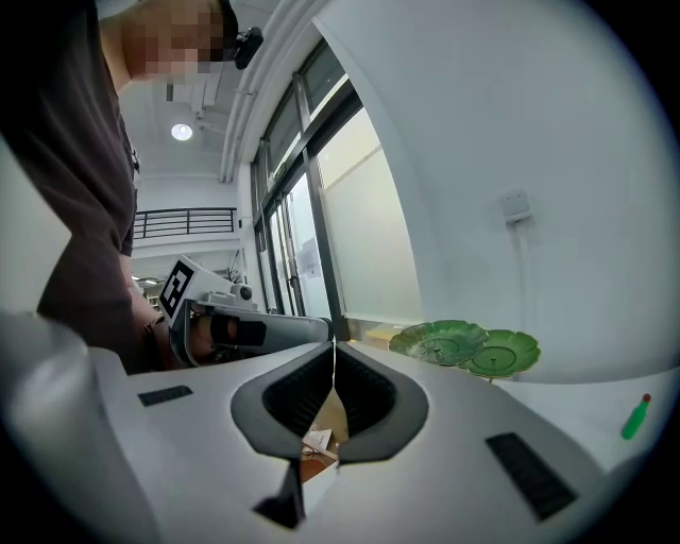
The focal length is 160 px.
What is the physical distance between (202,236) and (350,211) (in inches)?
182.91

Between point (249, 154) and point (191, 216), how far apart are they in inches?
96.01

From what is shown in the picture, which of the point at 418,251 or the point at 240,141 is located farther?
the point at 240,141

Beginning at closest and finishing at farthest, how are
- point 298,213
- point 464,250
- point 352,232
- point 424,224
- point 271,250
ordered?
point 464,250
point 424,224
point 352,232
point 298,213
point 271,250

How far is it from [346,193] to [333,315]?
44.67 inches

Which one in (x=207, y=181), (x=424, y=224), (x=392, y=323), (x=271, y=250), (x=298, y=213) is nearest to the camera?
(x=424, y=224)

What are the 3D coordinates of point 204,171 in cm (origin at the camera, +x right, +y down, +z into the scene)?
(-408.2, -287.2, 369.2)

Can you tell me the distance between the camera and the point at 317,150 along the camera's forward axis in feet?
5.15

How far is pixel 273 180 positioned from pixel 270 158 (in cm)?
125.2

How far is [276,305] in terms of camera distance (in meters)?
2.87

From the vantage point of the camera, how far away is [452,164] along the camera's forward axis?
1.407 feet

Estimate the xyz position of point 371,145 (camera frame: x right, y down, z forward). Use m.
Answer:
(0.266, -0.925, 1.060)

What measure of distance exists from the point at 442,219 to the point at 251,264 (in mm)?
3955

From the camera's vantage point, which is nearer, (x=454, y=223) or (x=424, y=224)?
(x=454, y=223)

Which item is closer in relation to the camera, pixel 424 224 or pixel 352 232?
pixel 424 224

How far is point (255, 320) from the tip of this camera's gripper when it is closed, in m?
0.06

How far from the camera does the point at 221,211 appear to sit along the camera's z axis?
4239mm

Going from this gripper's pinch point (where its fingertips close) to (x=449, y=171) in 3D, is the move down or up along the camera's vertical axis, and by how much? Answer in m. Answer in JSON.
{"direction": "up", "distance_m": 0.374}

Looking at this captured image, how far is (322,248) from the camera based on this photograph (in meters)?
1.54

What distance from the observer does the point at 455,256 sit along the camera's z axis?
0.47m

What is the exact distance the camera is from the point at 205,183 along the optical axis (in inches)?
153.42

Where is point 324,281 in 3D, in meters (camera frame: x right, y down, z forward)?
(-0.123, 0.162, 1.580)

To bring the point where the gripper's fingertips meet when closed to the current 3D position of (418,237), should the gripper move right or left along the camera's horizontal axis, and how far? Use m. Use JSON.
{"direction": "right", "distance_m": 0.310}

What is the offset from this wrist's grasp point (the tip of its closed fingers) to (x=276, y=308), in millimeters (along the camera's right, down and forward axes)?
(-1184, 819, 2900)

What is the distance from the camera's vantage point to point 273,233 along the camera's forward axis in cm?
277.9

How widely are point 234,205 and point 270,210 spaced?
9.280ft

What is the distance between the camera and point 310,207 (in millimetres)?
1697
